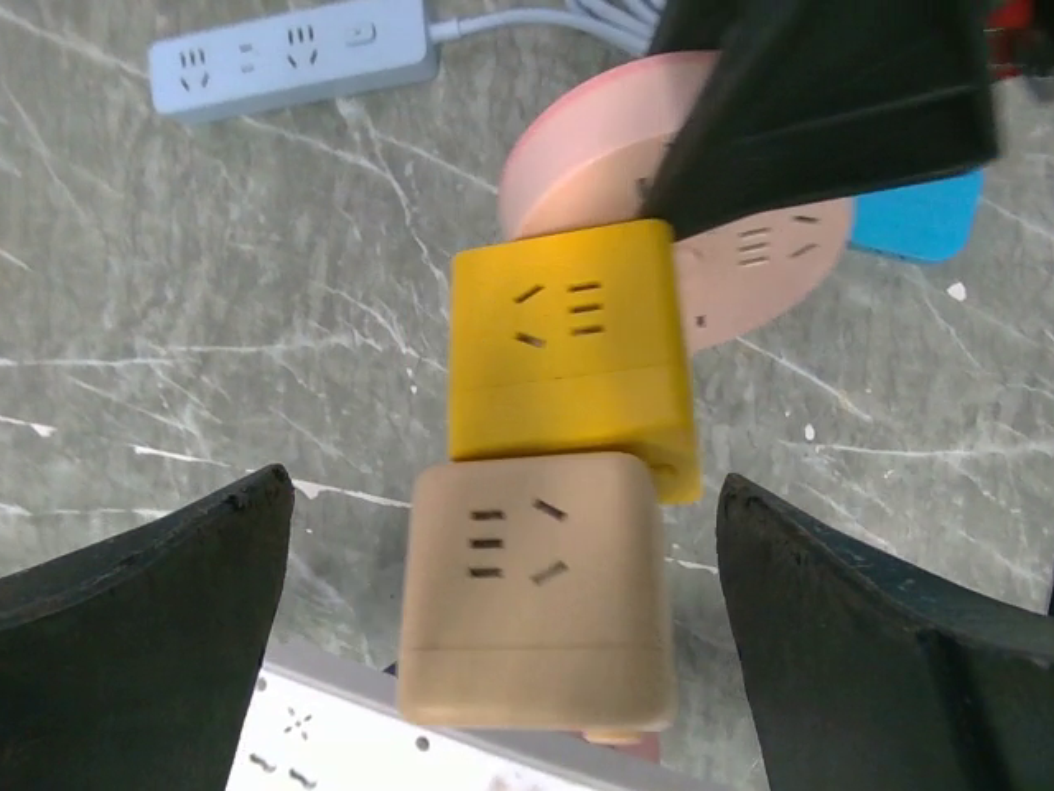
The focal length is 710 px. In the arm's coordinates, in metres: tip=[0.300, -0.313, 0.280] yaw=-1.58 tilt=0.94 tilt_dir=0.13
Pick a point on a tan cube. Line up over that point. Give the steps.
Tan cube: pixel (531, 592)
Where the gripper would land: (514, 480)
Error right in the picture ~ 0.005 m
Error up in the picture ~ -0.022 m
Picture right, in the arm's axes = (cos(yaw), sin(yaw)) = (cos(-1.58), sin(-1.58)) = (-0.009, -1.000)
Picture up, in the arm's axes = (-sin(yaw), cos(yaw)) = (1.000, -0.009)
Move = error right * picture right + error up * picture up = 0.005 * (-0.009, -1.000) + (-0.022) * (1.000, -0.009) = (-0.022, -0.005) m
Goal = tip + move = (0.300, -0.313) + (-0.022, -0.005) = (0.278, -0.318) m
Length of the move = sqrt((-0.022)**2 + (-0.005)**2) = 0.023 m
Already lined up (within 0.02 m)? 0.023 >= 0.02, so no
